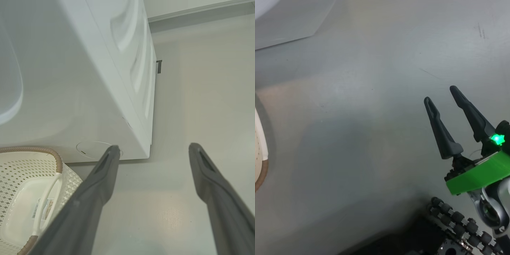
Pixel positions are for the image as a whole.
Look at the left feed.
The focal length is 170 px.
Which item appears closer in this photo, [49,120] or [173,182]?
[49,120]

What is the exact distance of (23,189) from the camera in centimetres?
56.4

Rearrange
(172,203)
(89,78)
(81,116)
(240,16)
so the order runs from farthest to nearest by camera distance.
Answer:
1. (240,16)
2. (172,203)
3. (81,116)
4. (89,78)

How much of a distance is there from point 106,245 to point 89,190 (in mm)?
398

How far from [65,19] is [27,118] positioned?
0.718ft

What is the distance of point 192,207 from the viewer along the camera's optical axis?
37.2cm

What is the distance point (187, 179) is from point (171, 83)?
346 millimetres

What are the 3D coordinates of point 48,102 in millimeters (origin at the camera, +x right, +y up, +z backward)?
(-121, 39, -292)

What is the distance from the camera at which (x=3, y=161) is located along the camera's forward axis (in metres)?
0.507

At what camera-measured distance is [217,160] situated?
0.409 meters

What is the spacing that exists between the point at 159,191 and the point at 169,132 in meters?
0.168

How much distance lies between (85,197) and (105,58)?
21.3 cm

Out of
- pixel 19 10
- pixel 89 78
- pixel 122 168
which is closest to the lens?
pixel 19 10

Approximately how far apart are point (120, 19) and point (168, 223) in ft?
1.377

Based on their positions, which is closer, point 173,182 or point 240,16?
point 173,182

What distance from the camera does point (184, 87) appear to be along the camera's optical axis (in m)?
0.576

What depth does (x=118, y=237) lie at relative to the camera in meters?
0.397

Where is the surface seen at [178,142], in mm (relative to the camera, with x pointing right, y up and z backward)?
(140, -40, -473)

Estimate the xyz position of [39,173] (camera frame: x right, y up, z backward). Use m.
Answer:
(-0.247, -0.129, -0.537)

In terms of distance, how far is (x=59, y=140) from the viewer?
0.406m

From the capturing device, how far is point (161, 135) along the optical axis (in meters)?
0.502

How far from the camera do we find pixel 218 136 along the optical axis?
1.450 feet
